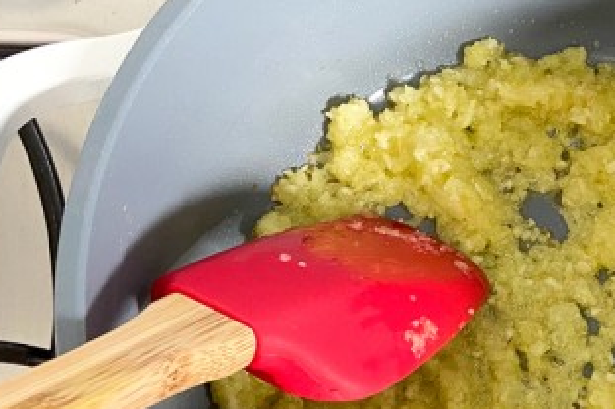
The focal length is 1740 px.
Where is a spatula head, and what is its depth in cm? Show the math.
Location: (338, 303)
Opposite edges: (154, 295), (480, 303)
Apparent size = √((480 − 154)² + (303 − 295)²) = 326 px
Physical size ≈ 8.6 cm
Distance from the camera = focal length × physical size ÷ apparent size = 1740 × 8.6 ÷ 326 = 45.9 cm
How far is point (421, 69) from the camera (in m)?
0.529
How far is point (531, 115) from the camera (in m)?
0.530
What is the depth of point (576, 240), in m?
0.520
